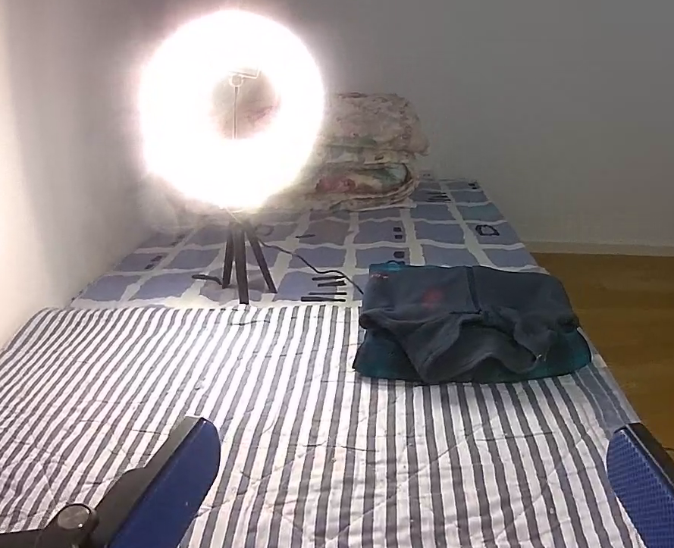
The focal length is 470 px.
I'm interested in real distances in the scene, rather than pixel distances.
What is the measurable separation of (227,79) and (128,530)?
75.7 cm

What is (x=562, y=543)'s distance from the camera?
0.32m

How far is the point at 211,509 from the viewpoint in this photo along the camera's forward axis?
39.9 cm

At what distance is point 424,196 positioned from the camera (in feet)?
4.55

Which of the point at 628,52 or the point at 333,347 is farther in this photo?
the point at 628,52

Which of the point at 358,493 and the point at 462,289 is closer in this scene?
the point at 358,493

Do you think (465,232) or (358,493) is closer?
(358,493)

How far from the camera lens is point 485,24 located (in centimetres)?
150.2

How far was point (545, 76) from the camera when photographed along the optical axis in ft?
5.13

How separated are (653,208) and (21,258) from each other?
2.28 metres

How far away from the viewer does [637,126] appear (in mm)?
1600

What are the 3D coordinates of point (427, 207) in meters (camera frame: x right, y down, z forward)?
(0.250, -0.187, 1.278)

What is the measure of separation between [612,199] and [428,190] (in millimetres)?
939

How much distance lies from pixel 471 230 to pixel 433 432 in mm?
735

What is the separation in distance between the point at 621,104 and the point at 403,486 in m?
1.84

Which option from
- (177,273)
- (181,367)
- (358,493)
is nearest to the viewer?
(358,493)

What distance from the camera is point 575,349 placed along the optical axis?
1.777ft

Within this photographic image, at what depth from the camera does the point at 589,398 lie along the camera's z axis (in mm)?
479

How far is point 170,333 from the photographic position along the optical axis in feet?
2.25

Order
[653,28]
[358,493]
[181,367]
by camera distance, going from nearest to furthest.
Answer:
[358,493] → [181,367] → [653,28]

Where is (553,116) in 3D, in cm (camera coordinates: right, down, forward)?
(83.8, -63.1, 162.4)

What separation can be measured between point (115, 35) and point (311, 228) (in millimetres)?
753

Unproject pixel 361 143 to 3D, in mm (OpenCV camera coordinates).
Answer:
(62, -361, 1258)
